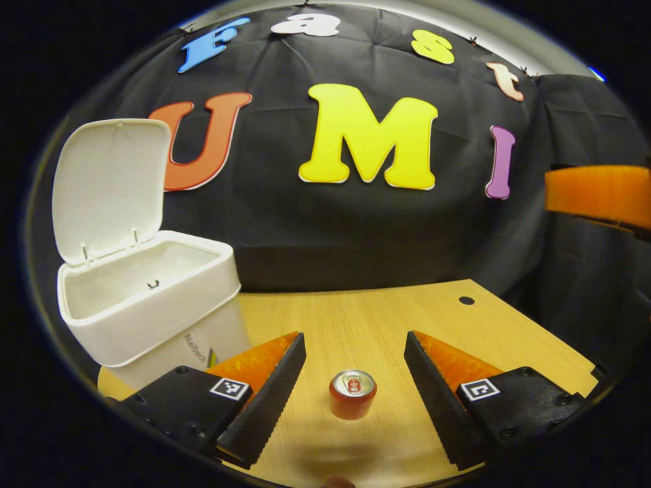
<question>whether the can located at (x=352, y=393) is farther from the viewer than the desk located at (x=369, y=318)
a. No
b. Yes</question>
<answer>a.</answer>
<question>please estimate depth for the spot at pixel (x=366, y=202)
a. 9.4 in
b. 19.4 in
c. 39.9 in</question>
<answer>b.</answer>
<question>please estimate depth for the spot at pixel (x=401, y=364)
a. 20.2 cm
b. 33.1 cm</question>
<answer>b.</answer>
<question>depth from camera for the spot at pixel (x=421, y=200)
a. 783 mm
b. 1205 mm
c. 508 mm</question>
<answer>c.</answer>
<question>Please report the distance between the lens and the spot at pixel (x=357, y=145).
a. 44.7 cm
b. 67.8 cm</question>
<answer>a.</answer>
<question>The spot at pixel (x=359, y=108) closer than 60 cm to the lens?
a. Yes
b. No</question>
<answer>a.</answer>
